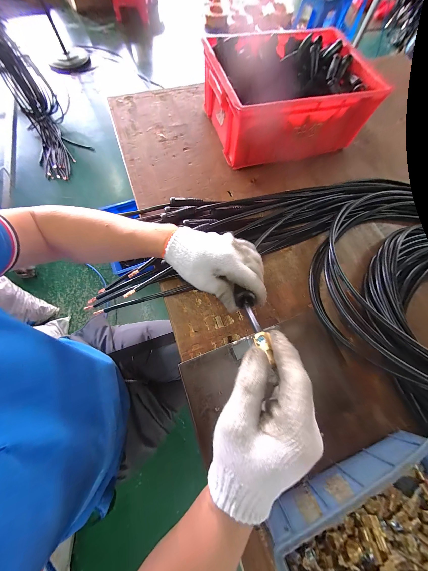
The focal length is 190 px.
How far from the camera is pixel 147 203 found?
474 mm

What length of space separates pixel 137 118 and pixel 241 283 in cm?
65.5

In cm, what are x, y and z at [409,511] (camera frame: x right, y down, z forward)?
(29.6, 34.4, 28.5)

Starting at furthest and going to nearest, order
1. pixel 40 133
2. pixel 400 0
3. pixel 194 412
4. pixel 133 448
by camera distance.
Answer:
pixel 40 133
pixel 400 0
pixel 133 448
pixel 194 412

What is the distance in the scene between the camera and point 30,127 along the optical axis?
159.1 centimetres

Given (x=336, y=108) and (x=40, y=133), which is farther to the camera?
(x=40, y=133)

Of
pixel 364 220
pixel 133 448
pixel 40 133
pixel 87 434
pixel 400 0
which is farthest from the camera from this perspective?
pixel 40 133

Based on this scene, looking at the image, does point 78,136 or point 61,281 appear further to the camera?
point 78,136

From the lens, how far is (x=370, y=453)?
0.307 meters

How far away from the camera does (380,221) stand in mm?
497

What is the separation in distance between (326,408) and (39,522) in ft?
1.317

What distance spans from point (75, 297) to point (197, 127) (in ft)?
3.750

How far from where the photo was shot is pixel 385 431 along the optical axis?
1.094 feet

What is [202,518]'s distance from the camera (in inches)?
6.64

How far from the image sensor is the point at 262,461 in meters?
0.143

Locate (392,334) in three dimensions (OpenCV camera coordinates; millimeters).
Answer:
(314, 86, 331)

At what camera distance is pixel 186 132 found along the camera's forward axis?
0.564 meters

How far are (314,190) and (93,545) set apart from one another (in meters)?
1.571

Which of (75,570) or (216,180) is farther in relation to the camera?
(75,570)

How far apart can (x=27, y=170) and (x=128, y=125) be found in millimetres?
1613

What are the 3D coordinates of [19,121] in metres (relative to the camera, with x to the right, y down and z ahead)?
(-1.650, -1.393, 1.594)

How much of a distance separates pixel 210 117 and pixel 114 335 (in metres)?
0.698

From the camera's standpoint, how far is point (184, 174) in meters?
0.508
